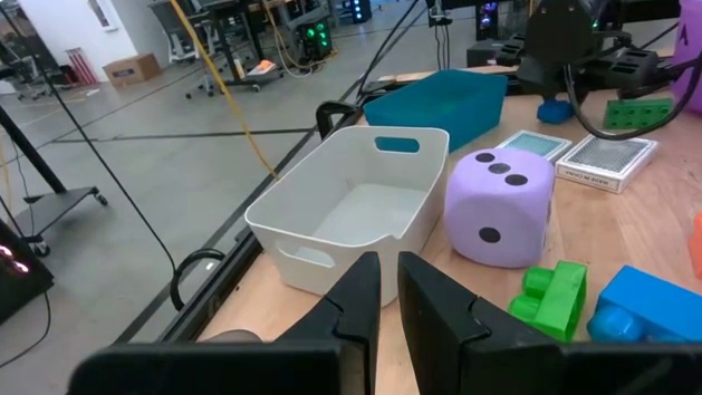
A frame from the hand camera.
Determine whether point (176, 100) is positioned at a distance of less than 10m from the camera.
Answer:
Yes
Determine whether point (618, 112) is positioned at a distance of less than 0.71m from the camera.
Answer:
Yes
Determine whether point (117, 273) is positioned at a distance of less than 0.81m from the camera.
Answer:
No
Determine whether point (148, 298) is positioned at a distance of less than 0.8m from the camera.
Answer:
No
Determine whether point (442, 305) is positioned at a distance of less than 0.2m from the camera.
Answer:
Yes
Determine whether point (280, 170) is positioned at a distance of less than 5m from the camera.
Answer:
Yes
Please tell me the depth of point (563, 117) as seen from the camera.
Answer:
Roughly 0.50m
